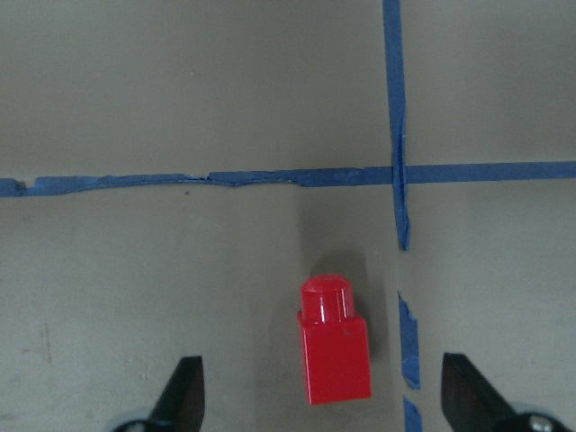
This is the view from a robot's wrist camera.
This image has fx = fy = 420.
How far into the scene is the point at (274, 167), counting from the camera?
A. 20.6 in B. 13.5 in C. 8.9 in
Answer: C. 8.9 in
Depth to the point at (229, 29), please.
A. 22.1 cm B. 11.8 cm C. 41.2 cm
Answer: A. 22.1 cm
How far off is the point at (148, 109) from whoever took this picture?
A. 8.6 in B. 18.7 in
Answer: A. 8.6 in
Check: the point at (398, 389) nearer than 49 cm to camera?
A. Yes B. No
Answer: A. Yes
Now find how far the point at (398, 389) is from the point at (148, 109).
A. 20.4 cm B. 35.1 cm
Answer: A. 20.4 cm
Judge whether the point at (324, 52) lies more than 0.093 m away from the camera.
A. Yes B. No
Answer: A. Yes
